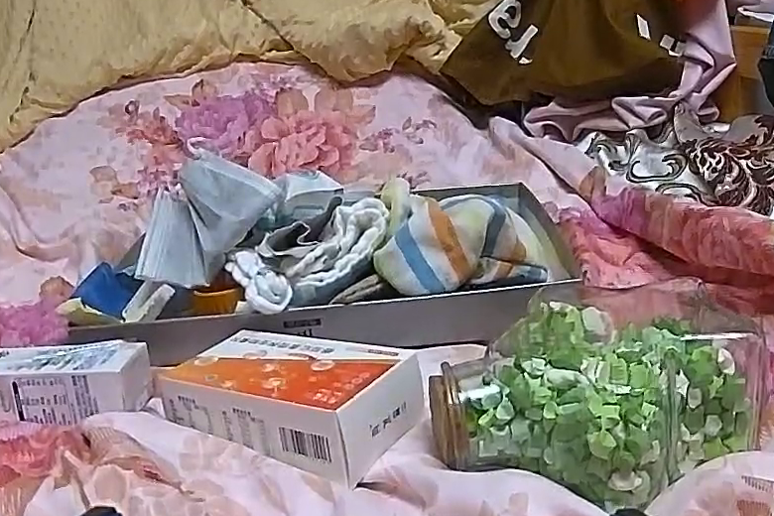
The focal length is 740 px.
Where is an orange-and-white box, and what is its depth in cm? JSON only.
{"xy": [298, 403], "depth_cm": 34.5}
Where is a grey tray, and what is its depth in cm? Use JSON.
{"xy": [357, 316], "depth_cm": 45.2}
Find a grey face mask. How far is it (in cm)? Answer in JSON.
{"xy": [198, 229], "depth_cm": 49.4}
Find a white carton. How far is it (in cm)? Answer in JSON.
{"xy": [60, 383], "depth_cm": 40.2}
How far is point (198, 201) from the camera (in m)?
0.499
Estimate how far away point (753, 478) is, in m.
0.265
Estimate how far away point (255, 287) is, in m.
0.443
